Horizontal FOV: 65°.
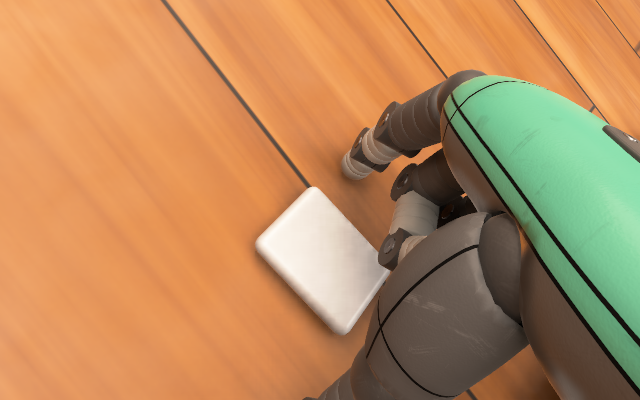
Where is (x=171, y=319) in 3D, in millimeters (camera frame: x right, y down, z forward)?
(-49, 39, 165)

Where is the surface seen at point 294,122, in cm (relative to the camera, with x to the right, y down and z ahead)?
(-1.1, -3.4, 22.2)

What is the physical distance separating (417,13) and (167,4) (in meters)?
0.156

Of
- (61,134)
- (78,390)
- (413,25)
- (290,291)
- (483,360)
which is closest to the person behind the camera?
(483,360)

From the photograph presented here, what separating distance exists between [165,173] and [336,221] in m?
0.069

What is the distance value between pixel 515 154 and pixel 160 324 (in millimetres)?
121

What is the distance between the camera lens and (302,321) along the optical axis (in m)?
0.188

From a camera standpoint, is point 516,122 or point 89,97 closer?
point 516,122

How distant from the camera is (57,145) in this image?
0.167 m

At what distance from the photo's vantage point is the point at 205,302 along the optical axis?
6.79 inches

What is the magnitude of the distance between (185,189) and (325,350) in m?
0.079

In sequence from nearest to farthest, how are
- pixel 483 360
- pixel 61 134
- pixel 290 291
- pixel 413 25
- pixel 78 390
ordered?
pixel 483 360 < pixel 78 390 < pixel 61 134 < pixel 290 291 < pixel 413 25

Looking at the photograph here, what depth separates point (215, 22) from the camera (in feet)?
0.725

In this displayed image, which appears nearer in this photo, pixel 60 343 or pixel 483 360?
pixel 483 360

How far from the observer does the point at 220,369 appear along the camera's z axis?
167mm

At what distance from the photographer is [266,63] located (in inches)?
8.94

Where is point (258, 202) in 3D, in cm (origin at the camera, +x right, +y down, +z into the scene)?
(-2.4, 0.1, 19.8)

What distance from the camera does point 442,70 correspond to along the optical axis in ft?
0.963

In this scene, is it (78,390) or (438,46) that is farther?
(438,46)

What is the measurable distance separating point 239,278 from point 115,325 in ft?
0.146

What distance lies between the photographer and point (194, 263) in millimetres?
176

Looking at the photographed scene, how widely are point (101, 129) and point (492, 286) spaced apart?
0.143m

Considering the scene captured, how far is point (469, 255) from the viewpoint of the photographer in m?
0.096
